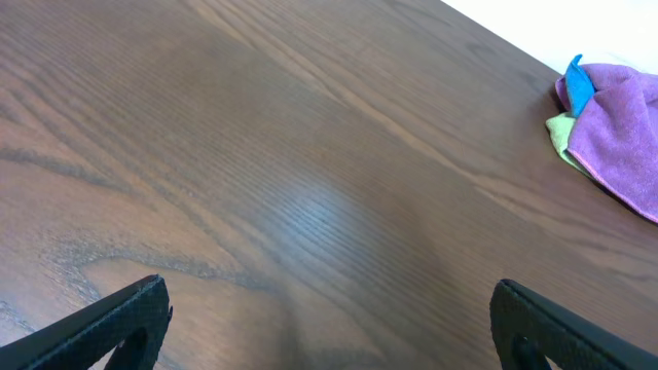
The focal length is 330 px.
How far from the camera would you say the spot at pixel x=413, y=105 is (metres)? 0.35 metres
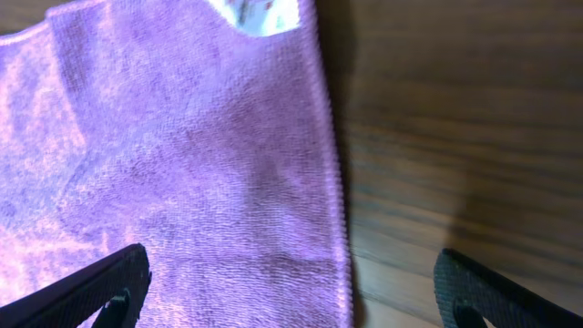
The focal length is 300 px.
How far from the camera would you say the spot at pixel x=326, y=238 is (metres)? 0.11 metres
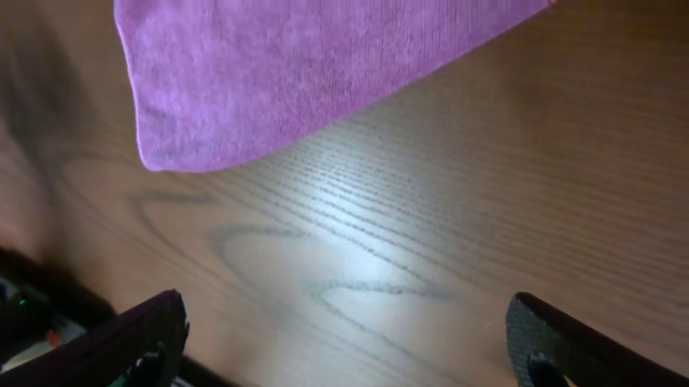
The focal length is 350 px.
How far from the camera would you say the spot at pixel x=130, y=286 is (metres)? 0.37 metres
